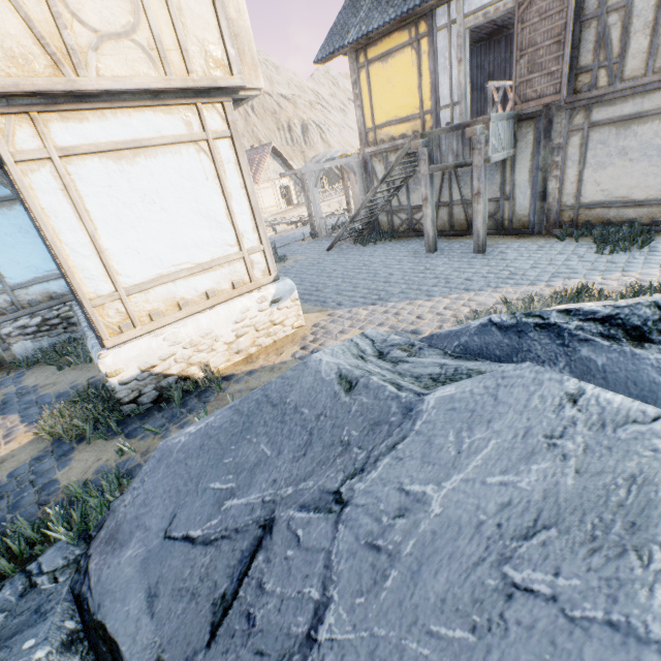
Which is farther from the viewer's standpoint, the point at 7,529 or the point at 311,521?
the point at 7,529

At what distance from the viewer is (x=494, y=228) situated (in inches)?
386

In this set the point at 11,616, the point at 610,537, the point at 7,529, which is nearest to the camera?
the point at 610,537

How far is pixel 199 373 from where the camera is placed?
17.8 ft

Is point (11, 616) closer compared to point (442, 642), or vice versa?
point (442, 642)

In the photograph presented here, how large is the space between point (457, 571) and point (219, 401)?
407 centimetres

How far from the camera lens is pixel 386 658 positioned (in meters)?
1.32

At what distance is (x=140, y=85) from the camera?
415 centimetres

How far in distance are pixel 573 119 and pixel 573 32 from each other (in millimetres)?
1641

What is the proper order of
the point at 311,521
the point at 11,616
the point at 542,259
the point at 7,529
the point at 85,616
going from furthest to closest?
1. the point at 542,259
2. the point at 7,529
3. the point at 11,616
4. the point at 85,616
5. the point at 311,521

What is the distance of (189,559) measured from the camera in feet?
6.58

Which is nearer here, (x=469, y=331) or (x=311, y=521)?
(x=311, y=521)

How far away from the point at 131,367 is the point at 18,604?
274 centimetres

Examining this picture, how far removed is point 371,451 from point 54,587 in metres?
2.86

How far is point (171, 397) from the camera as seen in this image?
507 cm

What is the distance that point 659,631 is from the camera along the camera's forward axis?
1046mm

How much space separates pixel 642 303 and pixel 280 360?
4513 millimetres

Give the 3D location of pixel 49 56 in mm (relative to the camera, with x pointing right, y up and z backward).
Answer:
(-3084, 3004, -3621)

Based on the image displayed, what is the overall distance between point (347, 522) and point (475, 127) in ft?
27.0

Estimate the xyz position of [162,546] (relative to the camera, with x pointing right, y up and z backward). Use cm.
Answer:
(-109, -140, -214)

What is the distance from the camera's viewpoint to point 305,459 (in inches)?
75.1

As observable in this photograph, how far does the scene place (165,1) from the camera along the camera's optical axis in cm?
416

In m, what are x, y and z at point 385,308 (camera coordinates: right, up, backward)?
(1.11, 0.44, -6.62)
